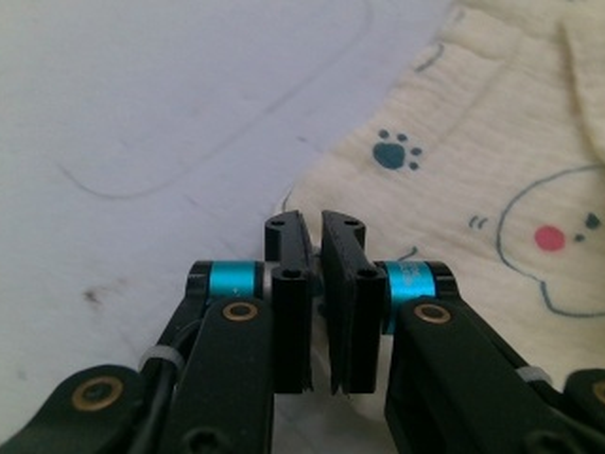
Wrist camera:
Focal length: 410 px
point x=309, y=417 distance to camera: 0.096 m.
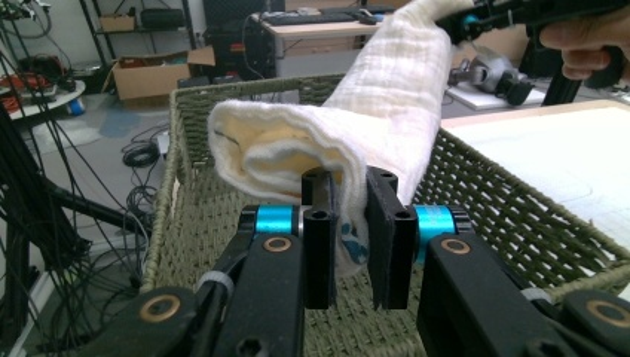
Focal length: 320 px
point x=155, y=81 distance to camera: 2.279 m.
